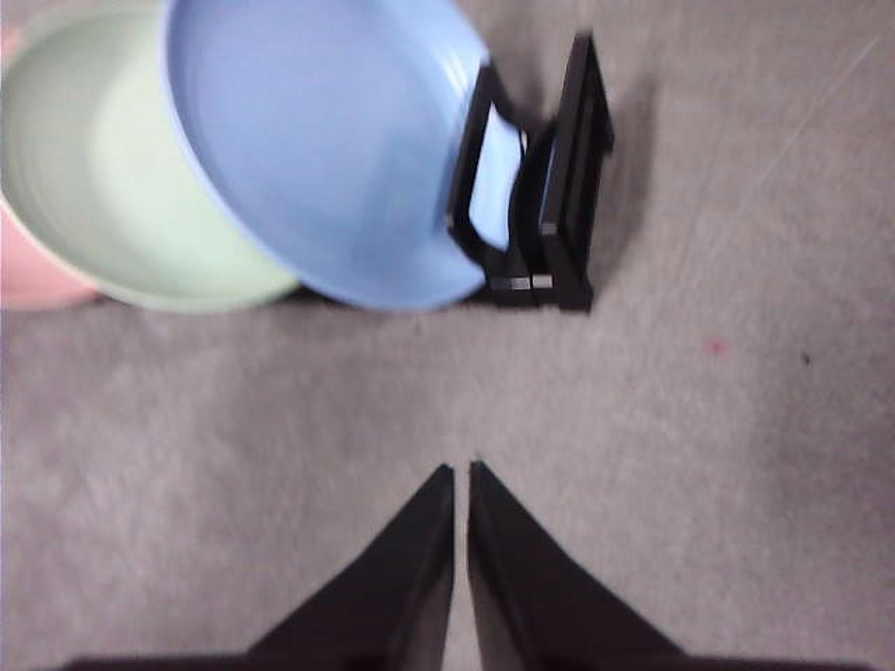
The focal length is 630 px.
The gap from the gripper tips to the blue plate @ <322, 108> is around 10 inches.
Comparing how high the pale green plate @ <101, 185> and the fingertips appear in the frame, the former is higher.
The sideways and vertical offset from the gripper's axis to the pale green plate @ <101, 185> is 8 inches to the left and 1 inch up.
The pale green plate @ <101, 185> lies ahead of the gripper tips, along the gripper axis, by 10 inches.
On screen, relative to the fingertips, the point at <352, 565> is lower.
